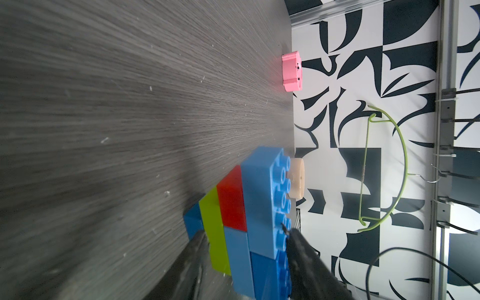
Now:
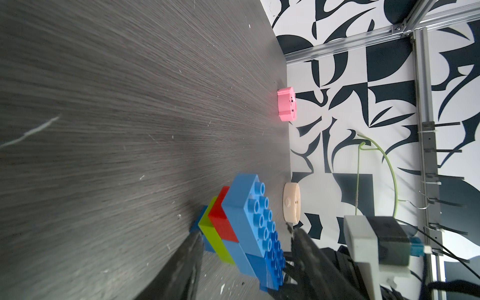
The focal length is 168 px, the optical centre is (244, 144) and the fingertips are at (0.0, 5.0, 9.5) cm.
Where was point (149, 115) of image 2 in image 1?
[109, 50]
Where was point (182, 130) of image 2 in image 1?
[165, 82]
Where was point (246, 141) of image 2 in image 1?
[249, 108]
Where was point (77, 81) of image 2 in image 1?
out of view
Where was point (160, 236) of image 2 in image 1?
[142, 219]
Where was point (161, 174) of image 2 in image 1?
[136, 138]
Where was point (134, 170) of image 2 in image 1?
[89, 129]
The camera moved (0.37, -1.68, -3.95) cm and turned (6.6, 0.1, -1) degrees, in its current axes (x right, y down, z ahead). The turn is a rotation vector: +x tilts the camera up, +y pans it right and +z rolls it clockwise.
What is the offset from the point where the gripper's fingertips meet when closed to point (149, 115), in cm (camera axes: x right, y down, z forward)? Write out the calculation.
Same point in image 1: (109, 50)
Lens distortion: small
With the camera's turn undone = (109, 50) rotated by (-6.6, -0.1, 1) degrees = (117, 72)
Shift in y = 72 − 115 = -43 px
Pixels from centre = 72 − 144 = -72 px
Depth = (focal length × move down − pixels from centre × move ahead) ÷ shift = (168 × (-1.68) − (-72) × (-3.95)) ÷ (-43) = (-282.24 − 284.4) ÷ (-43) = -566.64 ÷ (-43) = 13.2 cm
Right of the camera = (x − centre x) × depth ÷ focal length = (149 − 244) × 13.2 ÷ 168 = -7.5 cm
Down from the camera = (y − centre y) × depth ÷ focal length = (115 − 144) × 13.2 ÷ 168 = -2.3 cm
Offset = (right, down, depth) − fingertips = (-7.5, -2.3, 13.2) − (0.0, 5.0, 9.5) = (-7.5, -7.3, 3.7) cm
Would closing now pinch that exact spot? no
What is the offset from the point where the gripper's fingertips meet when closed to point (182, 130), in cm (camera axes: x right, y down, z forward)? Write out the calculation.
Same point in image 1: (165, 82)
Lens distortion: small
With the camera's turn undone = (165, 82) rotated by (-6.6, -0.1, 1) degrees = (168, 102)
Shift in y = 102 − 130 = -28 px
Pixels from centre = 102 − 144 = -42 px
Depth = (focal length × move down − pixels from centre × move ahead) ÷ shift = (168 × (-1.68) − (-42) × (-3.95)) ÷ (-28) = (-282.24 − 165.9) ÷ (-28) = -448.14 ÷ (-28) = 16.0 cm
Right of the camera = (x − centre x) × depth ÷ focal length = (182 − 244) × 16.0 ÷ 168 = -5.9 cm
Down from the camera = (y − centre y) × depth ÷ focal length = (130 − 144) × 16.0 ÷ 168 = -1.3 cm
Offset = (right, down, depth) − fingertips = (-5.9, -1.3, 16.0) − (0.0, 5.0, 9.5) = (-5.9, -6.3, 6.5) cm
Would closing now pinch that exact spot? no
